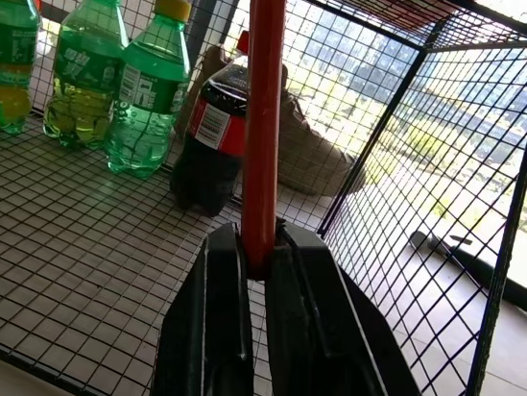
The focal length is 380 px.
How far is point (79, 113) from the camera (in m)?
0.34
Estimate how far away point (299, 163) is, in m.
0.49
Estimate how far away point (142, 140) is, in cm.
34.0
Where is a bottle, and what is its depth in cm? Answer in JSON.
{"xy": [92, 40], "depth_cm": 31.5}
